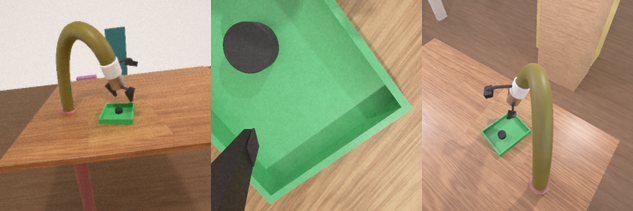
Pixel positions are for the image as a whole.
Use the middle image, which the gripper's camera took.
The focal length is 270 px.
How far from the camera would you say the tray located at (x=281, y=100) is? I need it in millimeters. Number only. 263
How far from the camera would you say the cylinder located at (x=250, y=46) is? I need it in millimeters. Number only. 229
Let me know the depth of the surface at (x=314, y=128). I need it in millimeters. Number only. 268
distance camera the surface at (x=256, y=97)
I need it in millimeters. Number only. 265
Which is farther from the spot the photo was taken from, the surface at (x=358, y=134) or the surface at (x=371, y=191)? surface at (x=371, y=191)
